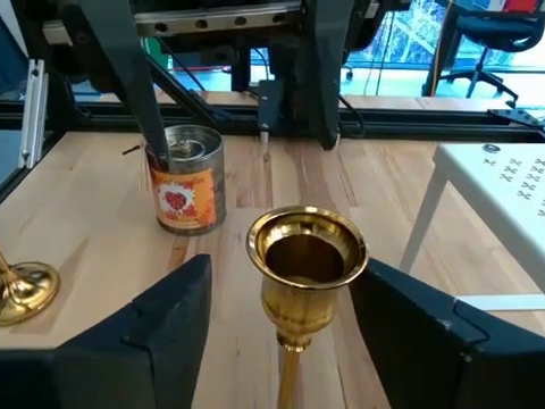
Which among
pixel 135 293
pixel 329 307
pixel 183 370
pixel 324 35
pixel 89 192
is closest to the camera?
pixel 183 370

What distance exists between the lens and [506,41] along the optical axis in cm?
251.9

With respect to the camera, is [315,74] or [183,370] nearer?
[183,370]

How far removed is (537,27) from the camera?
2.46m

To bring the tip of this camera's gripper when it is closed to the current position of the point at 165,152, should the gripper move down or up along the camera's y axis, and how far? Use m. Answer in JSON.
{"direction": "up", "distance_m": 0.040}

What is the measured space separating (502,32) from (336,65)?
295.3 centimetres

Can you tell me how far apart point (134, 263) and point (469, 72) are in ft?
11.13

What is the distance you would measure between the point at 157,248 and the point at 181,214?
4.2cm

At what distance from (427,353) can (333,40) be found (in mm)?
147

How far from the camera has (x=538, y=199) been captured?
18.9 cm

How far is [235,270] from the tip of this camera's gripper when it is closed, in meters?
0.24

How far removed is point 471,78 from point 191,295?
3.54 m

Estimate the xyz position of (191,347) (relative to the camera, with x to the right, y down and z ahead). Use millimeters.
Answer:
(-18, 32, 81)

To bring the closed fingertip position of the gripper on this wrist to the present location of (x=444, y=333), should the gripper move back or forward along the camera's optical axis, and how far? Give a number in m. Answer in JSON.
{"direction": "back", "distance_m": 0.045}

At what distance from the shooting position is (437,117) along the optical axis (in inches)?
24.34

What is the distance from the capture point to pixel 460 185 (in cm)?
21.2

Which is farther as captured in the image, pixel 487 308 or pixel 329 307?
pixel 487 308

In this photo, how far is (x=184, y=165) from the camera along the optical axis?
0.33 meters

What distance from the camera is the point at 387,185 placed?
47.6 cm

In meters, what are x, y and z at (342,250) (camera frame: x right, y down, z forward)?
(0.020, 0.013, 0.105)

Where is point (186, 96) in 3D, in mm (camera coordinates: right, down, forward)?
(-126, -159, 531)

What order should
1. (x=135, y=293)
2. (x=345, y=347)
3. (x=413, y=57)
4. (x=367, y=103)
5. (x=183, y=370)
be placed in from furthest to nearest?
(x=413, y=57) > (x=367, y=103) > (x=135, y=293) > (x=345, y=347) > (x=183, y=370)

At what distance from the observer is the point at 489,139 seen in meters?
0.58

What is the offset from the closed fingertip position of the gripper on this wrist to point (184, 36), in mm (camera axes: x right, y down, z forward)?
(-51, -106, 80)

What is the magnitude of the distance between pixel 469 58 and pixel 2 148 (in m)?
3.44

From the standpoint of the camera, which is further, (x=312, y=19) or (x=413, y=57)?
(x=413, y=57)

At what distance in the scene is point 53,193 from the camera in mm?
428
